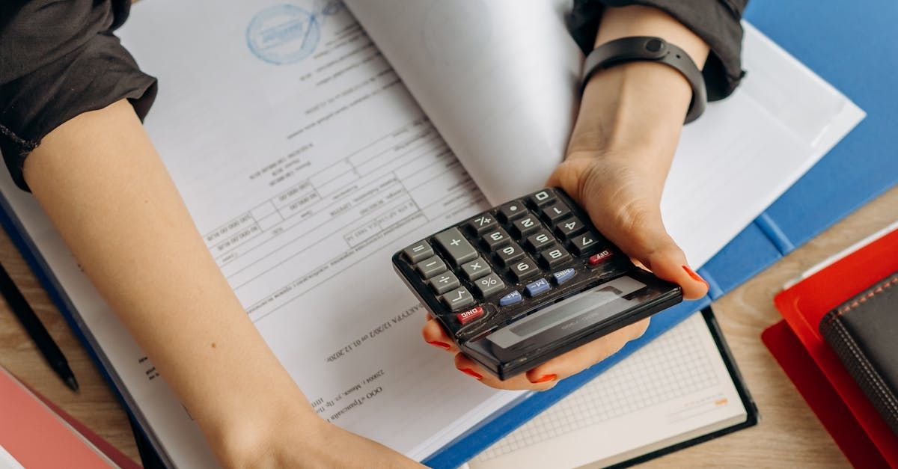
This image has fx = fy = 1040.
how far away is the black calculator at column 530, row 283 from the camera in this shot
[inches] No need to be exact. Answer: About 21 inches.
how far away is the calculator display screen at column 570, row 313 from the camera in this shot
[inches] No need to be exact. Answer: About 20 inches.
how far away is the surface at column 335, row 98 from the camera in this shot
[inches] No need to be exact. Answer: About 26 inches.
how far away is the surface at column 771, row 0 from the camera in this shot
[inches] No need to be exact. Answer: About 29 inches.
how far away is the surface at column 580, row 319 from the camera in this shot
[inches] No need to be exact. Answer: About 20 inches.
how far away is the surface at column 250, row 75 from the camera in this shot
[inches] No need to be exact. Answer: About 26 inches.
